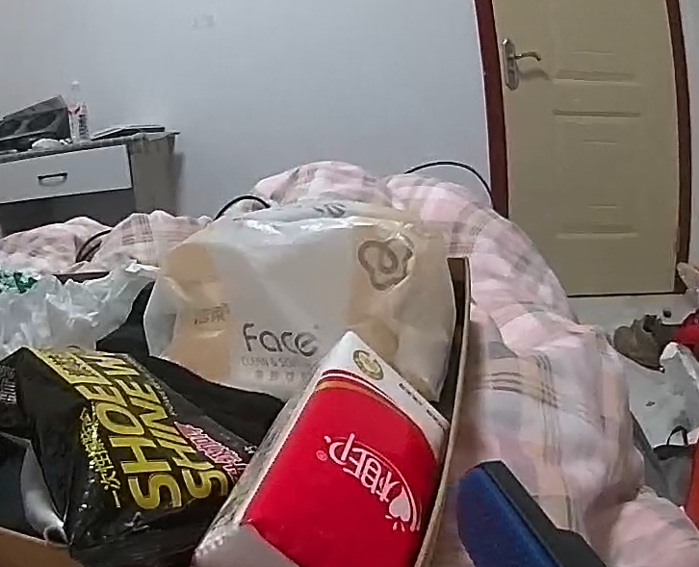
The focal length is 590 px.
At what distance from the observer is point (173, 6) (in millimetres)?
2329

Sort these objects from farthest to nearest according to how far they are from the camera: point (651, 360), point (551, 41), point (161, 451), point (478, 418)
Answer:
point (551, 41) > point (651, 360) > point (478, 418) > point (161, 451)

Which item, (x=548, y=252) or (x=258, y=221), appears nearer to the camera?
(x=258, y=221)

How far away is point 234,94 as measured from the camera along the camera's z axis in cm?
243.8

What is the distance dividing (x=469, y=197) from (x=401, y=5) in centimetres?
181.0

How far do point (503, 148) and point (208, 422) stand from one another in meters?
2.429

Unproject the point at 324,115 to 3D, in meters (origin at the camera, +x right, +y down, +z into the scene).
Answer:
(-0.085, -0.703, 2.462)

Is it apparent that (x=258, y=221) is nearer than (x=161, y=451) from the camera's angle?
No

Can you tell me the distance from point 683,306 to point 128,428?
2.737 metres

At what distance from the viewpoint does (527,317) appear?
1.578 ft

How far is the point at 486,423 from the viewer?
0.855 feet

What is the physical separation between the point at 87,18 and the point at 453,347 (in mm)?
2654

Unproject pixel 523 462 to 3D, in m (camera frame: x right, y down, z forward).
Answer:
(0.077, 0.074, 0.240)

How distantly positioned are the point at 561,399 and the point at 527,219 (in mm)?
2355

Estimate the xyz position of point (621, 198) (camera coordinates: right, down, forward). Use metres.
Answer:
(1.236, -0.372, 2.465)

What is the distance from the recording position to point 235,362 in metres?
0.307

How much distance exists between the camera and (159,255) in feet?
2.354

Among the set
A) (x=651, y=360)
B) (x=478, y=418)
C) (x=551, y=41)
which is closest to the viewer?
(x=478, y=418)

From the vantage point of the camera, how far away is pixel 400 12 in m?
2.329

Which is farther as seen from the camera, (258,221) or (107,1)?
(107,1)

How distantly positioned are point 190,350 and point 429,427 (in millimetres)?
151

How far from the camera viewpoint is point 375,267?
0.290 m

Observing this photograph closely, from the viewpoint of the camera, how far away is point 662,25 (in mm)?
2243
